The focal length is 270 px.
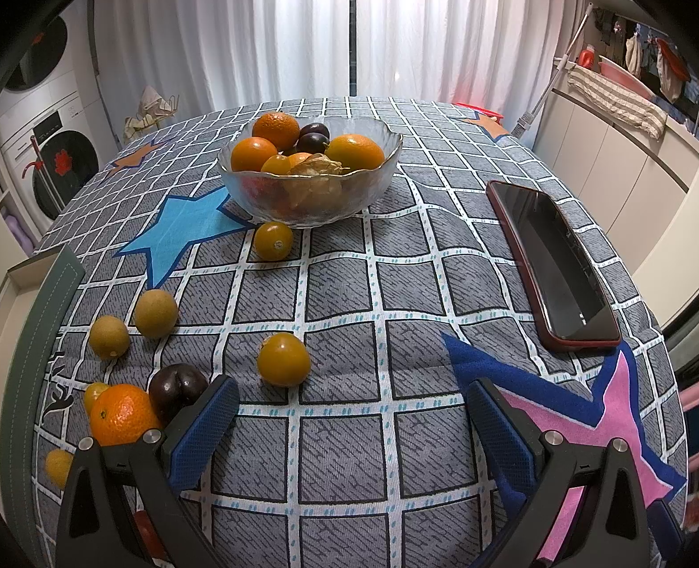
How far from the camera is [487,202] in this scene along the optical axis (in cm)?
20.3

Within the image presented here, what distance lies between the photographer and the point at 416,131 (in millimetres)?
307

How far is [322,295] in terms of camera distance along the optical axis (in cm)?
14.1

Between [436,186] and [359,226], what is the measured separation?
9.0 centimetres

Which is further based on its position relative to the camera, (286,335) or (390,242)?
(390,242)

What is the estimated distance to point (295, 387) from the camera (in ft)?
0.359

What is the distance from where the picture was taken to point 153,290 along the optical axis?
0.388 feet

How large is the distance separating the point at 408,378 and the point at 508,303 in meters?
0.076

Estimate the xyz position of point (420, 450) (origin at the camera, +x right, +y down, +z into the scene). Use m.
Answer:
(0.029, 0.066, 0.093)

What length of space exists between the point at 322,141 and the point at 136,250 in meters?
0.170

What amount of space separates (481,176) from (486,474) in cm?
25.1

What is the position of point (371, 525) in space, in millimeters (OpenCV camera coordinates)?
(8, 91, 73)

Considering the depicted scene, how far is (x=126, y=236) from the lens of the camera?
0.610 ft

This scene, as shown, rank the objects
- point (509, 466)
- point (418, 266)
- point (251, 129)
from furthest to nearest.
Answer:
point (251, 129) → point (418, 266) → point (509, 466)

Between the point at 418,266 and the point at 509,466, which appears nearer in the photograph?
the point at 509,466

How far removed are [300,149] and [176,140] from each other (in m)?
0.333

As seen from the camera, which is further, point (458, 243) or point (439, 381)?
point (458, 243)

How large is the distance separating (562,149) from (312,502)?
6.024 ft

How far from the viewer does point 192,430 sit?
0.066 metres

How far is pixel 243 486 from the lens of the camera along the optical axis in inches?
3.23

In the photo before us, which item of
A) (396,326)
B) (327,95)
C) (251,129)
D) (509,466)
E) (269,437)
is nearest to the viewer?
(509,466)

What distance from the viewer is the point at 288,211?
5.94 inches

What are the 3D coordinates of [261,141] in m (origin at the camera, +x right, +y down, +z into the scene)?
(-0.061, -0.099, 0.164)
